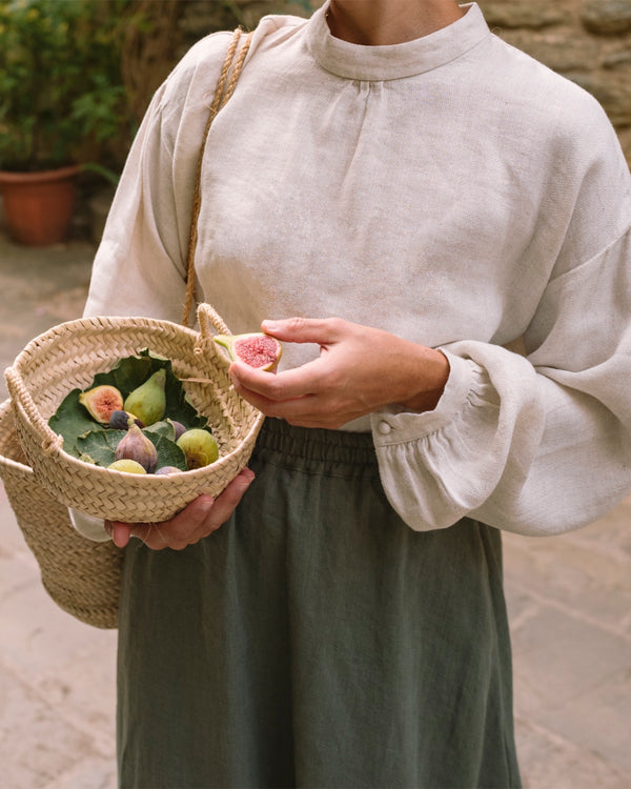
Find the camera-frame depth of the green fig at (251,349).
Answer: 1.064 m
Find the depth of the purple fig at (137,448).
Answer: 1.076 m
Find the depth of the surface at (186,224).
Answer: 1.177 m
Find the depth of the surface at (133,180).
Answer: 1.188 m
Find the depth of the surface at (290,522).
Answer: 1.121 m
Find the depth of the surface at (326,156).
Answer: 1.091 m
